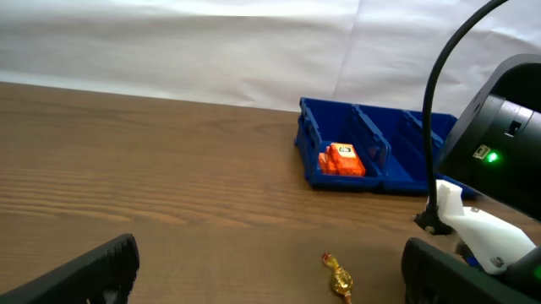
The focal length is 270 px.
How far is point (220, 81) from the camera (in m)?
0.571
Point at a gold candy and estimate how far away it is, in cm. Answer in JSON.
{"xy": [341, 278], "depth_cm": 26.9}
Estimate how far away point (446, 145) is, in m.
0.159
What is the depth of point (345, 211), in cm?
36.5
